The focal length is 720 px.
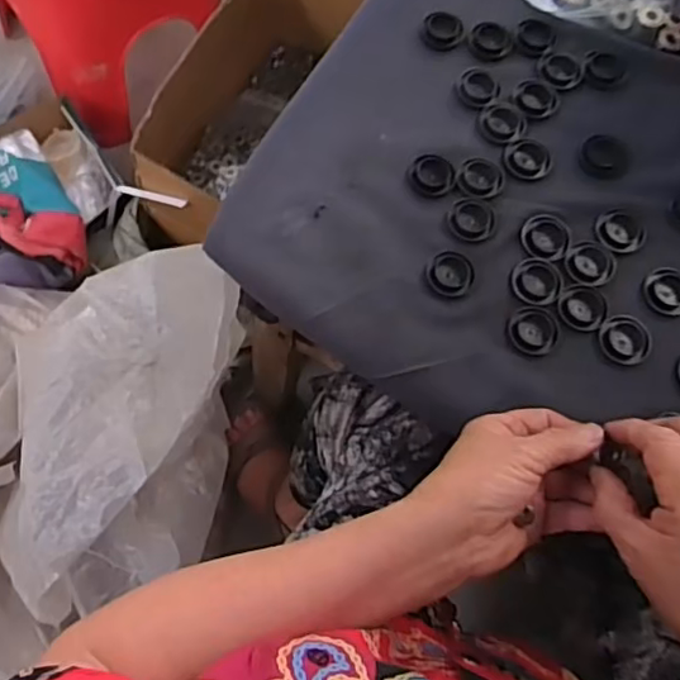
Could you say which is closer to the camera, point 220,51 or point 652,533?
point 652,533

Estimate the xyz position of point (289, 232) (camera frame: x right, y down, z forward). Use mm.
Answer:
(-36, -75, 503)

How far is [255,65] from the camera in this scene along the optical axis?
1.075 meters

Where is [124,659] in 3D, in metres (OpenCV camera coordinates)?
(-0.116, 0.171, 0.374)

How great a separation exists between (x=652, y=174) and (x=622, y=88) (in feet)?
0.236

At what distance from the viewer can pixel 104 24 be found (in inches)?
36.23

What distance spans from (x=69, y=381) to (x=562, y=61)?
1.528 feet

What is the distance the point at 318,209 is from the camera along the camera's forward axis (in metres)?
0.508

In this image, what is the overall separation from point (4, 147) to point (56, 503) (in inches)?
24.64

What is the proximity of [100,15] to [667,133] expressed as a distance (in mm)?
705

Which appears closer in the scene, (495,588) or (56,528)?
(56,528)

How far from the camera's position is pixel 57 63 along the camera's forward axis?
94.4 centimetres

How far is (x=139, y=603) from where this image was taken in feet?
1.274

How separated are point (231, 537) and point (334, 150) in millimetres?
541

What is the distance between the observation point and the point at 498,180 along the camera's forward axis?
0.527m

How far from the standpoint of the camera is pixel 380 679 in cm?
34.9

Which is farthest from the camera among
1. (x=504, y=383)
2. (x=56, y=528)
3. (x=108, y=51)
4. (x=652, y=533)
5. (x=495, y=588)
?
(x=108, y=51)

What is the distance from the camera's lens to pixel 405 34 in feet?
1.840

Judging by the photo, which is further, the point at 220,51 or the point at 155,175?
the point at 220,51

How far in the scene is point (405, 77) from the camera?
550 millimetres

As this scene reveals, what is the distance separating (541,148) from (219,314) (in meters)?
0.269

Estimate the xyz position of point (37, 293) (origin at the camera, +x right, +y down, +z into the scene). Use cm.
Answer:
(-37.0, -5.7, 85.0)

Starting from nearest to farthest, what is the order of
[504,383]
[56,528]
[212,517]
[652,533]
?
[652,533]
[504,383]
[56,528]
[212,517]
